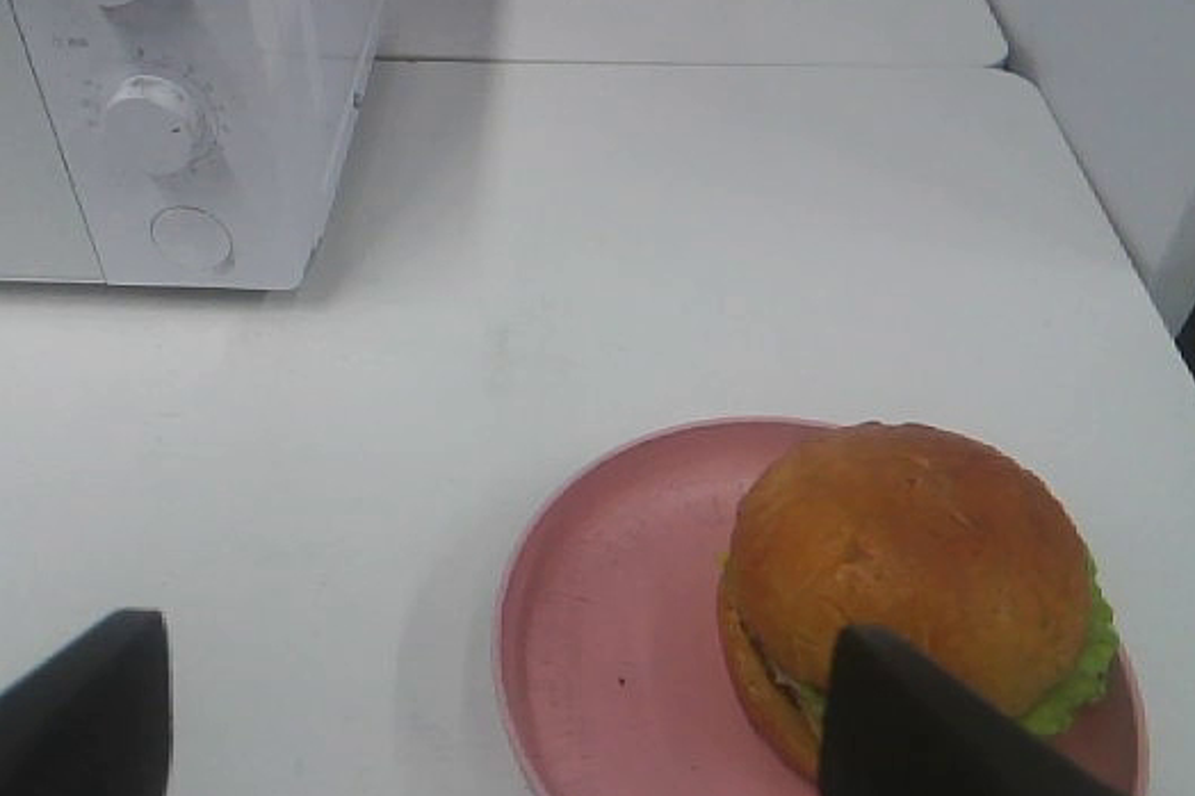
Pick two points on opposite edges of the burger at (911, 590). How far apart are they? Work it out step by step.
Real span ≈ 11.8 cm
Edge pixels: (718, 622), (1092, 561)
Span in the image = √((1092 - 718)² + (622 - 561)²) = 379 px
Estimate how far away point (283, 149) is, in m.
0.481
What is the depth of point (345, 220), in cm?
59.2
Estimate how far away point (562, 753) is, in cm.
38.5
